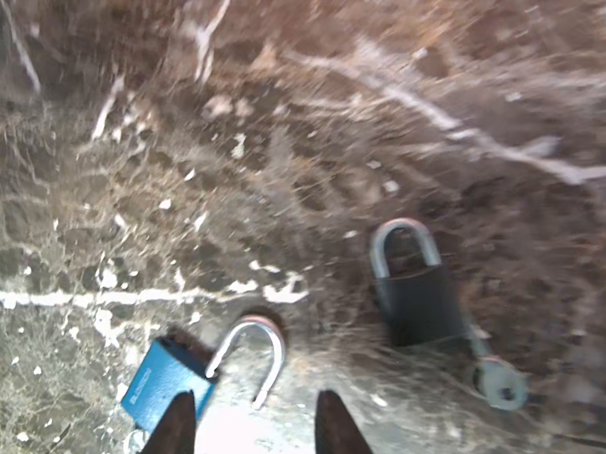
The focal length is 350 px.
Input: If you slide a card upward over the picture from the bottom, which of the black padlock at <417, 299> or the key at <501, 387> disappears later? Format: JSON
Output: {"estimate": "the black padlock"}
Input: Which arrow key, right or left, moves a cursor on this image from the black padlock at <417, 299> toward the blue padlock at <165, 381>? Format: JSON
Output: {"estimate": "left"}
Input: When adding a border on one side to centre the blue padlock at <165, 381>, which side is left without a border, right or left? Format: JSON
Output: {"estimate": "right"}
Input: With a dark bar growing down from the image's top, would the key at <501, 387> stay uncovered longer than the black padlock at <417, 299>? Format: JSON
Output: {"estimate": "yes"}
